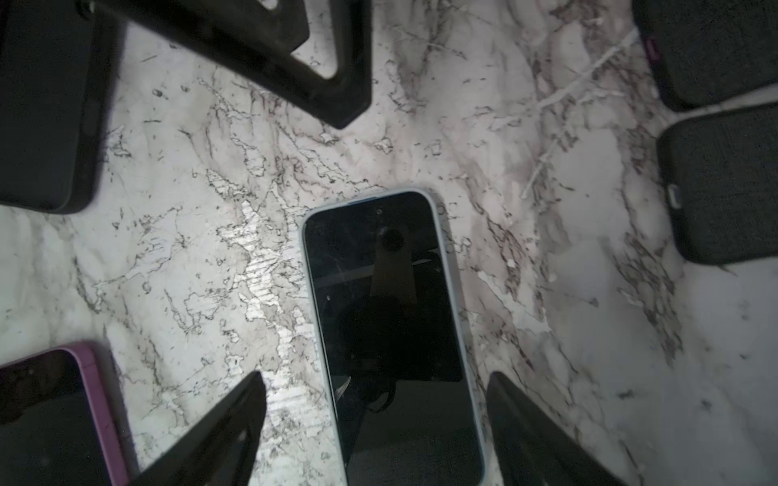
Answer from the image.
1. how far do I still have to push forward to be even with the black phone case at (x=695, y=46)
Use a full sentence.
The gripper's remaining advance to be level with the black phone case at (x=695, y=46) is 10.6 centimeters.
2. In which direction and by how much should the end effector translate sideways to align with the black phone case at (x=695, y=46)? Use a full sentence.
The side offset from the fingertips to the black phone case at (x=695, y=46) works out to 17.0 centimeters right.
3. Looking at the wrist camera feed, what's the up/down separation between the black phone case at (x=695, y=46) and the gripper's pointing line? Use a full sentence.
In the eye-in-hand camera, the up/down gap between the gripper's aim and the black phone case at (x=695, y=46) is 10.6 centimeters up.
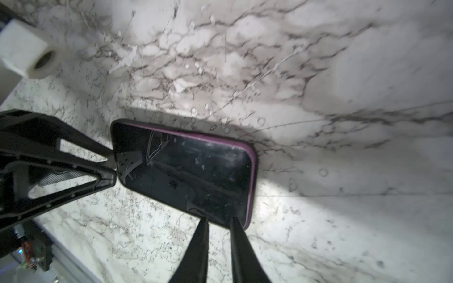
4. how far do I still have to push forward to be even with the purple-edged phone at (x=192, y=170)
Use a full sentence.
The gripper's remaining advance to be level with the purple-edged phone at (x=192, y=170) is 4.8 centimeters.
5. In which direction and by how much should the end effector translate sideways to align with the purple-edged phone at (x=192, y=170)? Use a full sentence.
The side offset from the fingertips to the purple-edged phone at (x=192, y=170) works out to 2.2 centimeters left.
